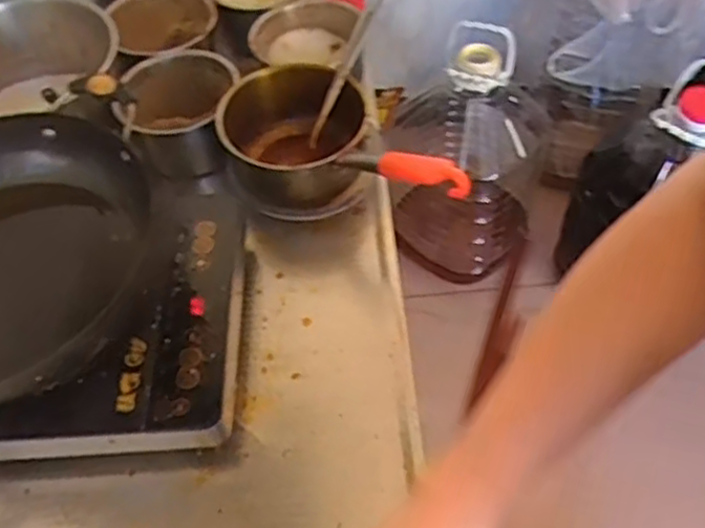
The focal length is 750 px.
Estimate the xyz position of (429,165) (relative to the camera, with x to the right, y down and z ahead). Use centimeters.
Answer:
(6.8, -8.8, 66.4)

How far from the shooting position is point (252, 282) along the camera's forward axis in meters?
0.824

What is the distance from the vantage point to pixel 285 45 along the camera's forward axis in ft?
3.241

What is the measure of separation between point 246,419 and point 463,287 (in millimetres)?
866

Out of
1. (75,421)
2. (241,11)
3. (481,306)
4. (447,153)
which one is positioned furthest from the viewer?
(447,153)

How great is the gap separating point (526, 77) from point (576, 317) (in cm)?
138.8

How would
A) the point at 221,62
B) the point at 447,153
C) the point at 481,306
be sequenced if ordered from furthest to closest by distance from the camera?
the point at 447,153
the point at 481,306
the point at 221,62

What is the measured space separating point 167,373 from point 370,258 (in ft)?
0.941

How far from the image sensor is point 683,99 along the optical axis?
113.0 centimetres

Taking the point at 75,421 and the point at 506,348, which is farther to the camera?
the point at 75,421

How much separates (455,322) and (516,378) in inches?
44.59

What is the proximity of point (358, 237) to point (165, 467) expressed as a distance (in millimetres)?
336

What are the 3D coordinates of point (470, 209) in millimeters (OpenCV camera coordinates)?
(220, -103, 1402)

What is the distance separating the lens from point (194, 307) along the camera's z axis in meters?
0.732

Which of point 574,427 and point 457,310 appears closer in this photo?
point 574,427

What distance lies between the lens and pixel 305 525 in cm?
66.1

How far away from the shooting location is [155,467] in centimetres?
71.1

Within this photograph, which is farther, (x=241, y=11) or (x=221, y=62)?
(x=241, y=11)

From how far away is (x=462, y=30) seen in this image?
3.993 feet

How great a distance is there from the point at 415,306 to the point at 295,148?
690 millimetres

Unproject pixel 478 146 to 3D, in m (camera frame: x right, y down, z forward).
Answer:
(0.261, -0.244, 1.552)

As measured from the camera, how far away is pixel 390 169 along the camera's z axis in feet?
2.370

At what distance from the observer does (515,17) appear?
1.404 meters
